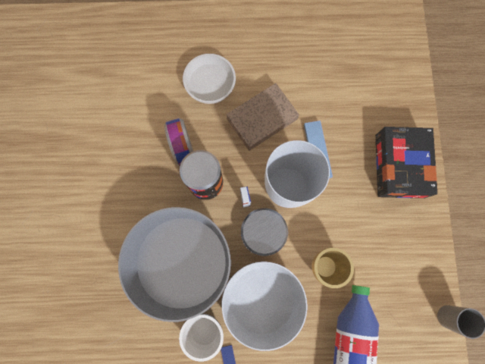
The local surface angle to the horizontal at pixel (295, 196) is 0 deg.
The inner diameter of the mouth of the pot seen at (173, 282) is 18 cm.
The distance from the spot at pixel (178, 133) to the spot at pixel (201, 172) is 10 cm.
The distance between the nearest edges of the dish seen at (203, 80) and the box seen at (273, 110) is 3 cm.
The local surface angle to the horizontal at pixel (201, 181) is 0 deg.
